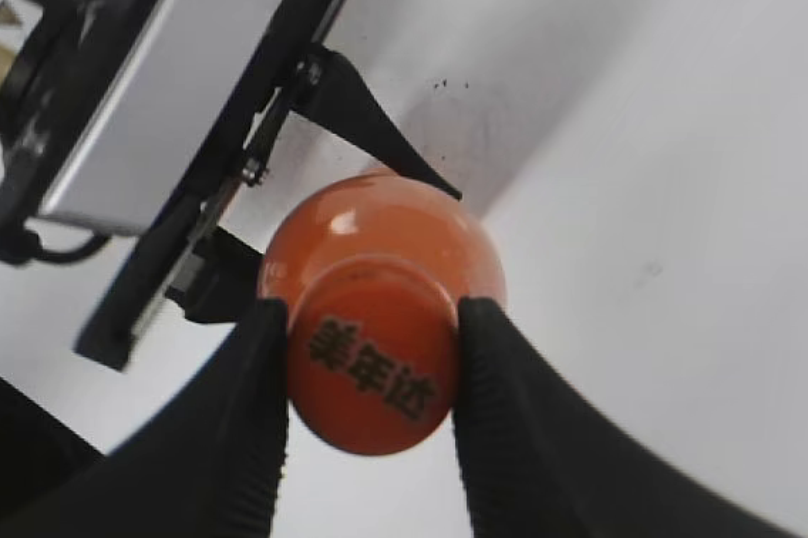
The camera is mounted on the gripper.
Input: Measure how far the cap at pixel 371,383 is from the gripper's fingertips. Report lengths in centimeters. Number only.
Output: 0.7
